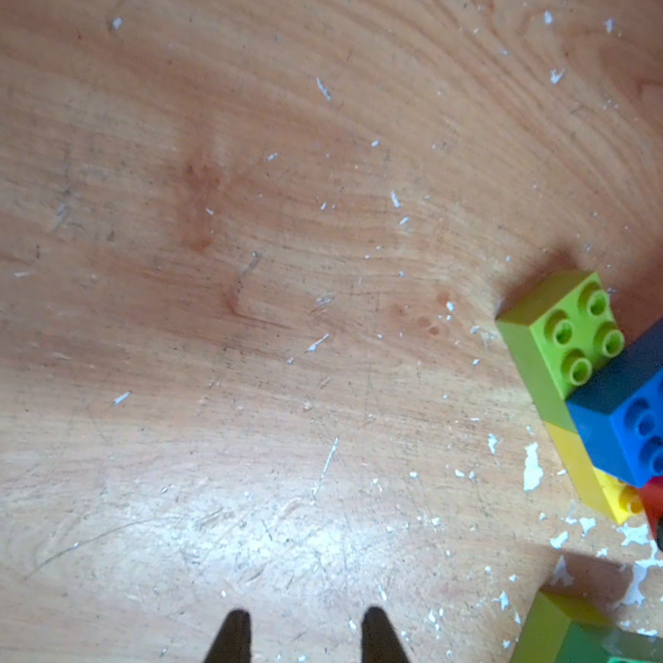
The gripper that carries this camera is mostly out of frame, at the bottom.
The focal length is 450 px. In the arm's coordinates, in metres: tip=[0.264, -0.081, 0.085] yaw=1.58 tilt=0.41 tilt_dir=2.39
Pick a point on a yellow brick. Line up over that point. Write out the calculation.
Yellow brick: pixel (597, 481)
Where the gripper would land: (248, 493)
Gap right in the picture ≈ 0.137 m
Gap up in the picture ≈ -0.004 m
Picture right, in the arm's axes = (cos(yaw), sin(yaw)) = (cos(1.58), sin(1.58)) = (-0.009, 1.000)
Picture up, in the arm's axes = (-sin(yaw), cos(yaw)) = (-1.000, -0.009)
Move = gap right × picture right + gap up × picture up = 0.137 × (-0.009, 1.000) + (-0.004) × (-1.000, -0.009) = (0.003, 0.137) m
New position = tip + move = (0.264, -0.081) + (0.003, 0.137) = (0.267, 0.056) m
Distance to move = √(0.003² + 0.137²) = 0.137 m
Already lined up (within 0.02 m)? 0.137 ≥ 0.02, so no
